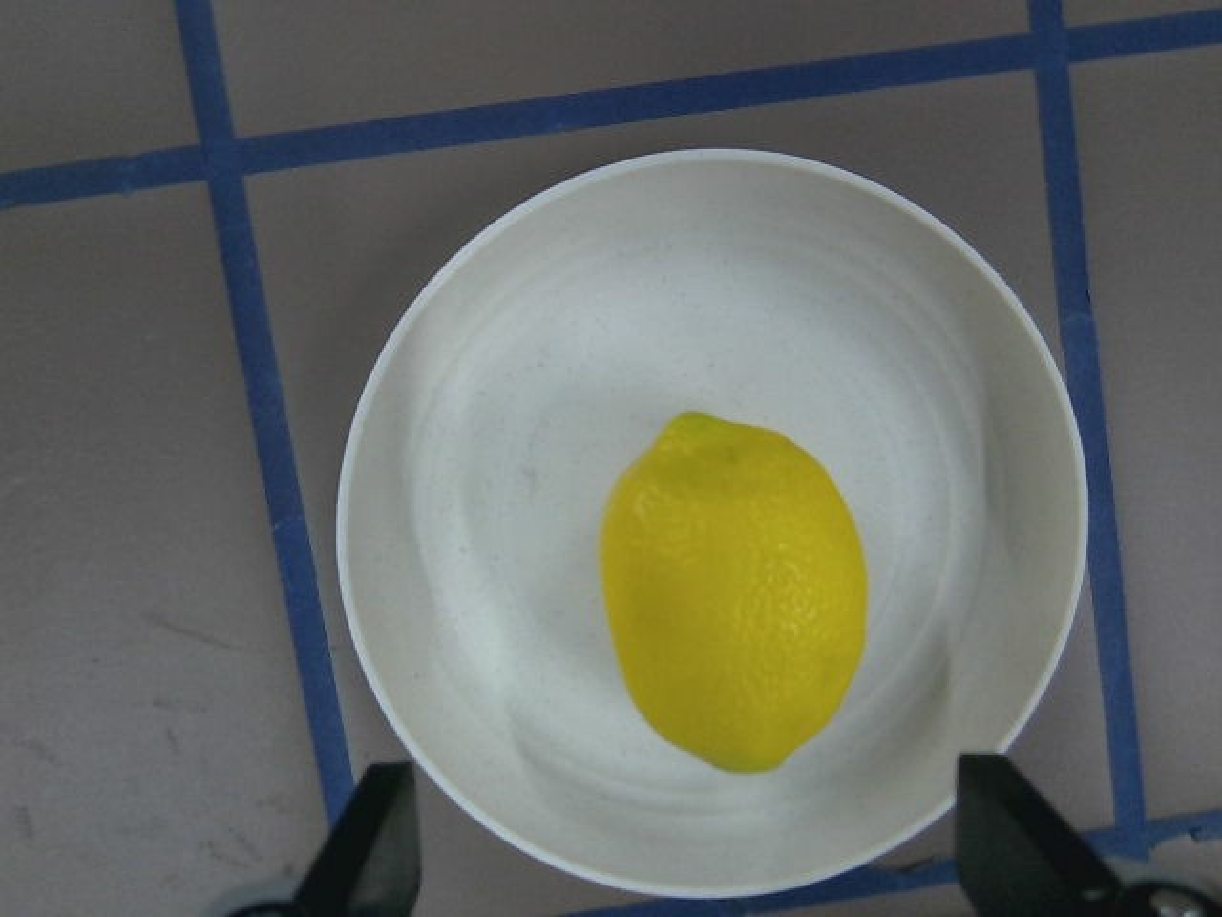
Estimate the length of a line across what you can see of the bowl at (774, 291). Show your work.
Physical span: about 19.5 cm
Edges: (338, 523), (1085, 523)
Span in pixels = 1085 - 338 = 747 px
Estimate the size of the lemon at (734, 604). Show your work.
Physical span: about 8.3 cm
Edges: (734, 423), (734, 770)
Span in pixels = 770 - 423 = 347 px
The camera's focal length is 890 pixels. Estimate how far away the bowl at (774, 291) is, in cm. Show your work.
Depth = focal length * physical span / span in pixels = 890 * 19.5 / 747 = 23.2 cm
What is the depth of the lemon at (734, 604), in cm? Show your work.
Depth = focal length * physical span / span in pixels = 890 * 8.3 / 347 = 21.3 cm
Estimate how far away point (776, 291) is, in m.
0.249
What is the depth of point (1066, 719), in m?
0.269
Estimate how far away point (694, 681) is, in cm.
20.2
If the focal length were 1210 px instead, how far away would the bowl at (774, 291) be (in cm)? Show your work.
Depth = focal length * physical span / span in pixels = 1210 * 19.5 / 747 = 31.6 cm
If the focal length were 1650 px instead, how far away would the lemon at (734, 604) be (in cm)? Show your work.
Depth = focal length * physical span / span in pixels = 1650 * 8.3 / 347 = 39.5 cm
